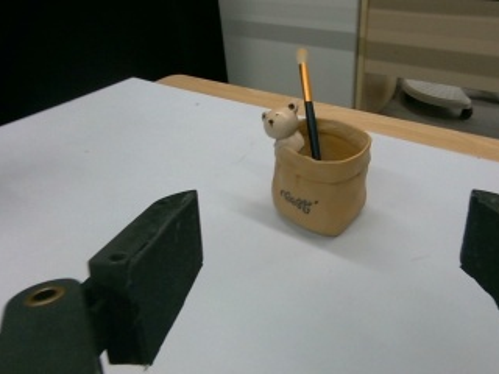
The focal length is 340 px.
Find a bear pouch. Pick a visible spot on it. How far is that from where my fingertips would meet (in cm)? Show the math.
Where the fingertips would meet: pixel (328, 206), depth: about 11.2 cm
Bear pouch: pixel (320, 187), depth: about 26.0 cm
Ahead = object depth - fingertip depth = 26.0 - 11.2 = 14.8 cm
Right of the fingertips: about 0.5 cm
Down from the fingertips: about -0.6 cm
Straight-line distance = sqrt(ahead^2 + right^2 + down^2) = sqrt(14.8^2 + 0.5^2 + (-0.6)^2) = 14.8 cm
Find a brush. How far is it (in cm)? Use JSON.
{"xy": [312, 131], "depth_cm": 27.5}
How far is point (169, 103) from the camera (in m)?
0.534
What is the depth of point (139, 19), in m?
1.314
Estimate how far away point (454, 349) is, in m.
0.208
